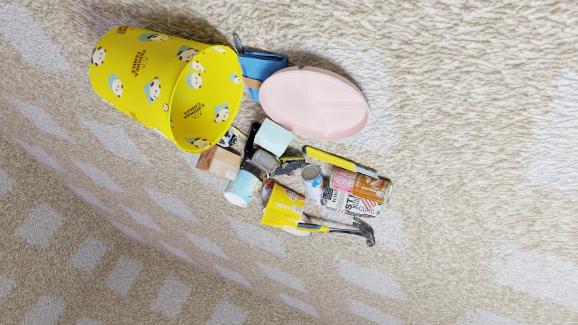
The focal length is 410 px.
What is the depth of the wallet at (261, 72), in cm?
86.7
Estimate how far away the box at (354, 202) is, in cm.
110.6
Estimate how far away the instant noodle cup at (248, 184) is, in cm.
126.8
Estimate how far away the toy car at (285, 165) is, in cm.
111.0
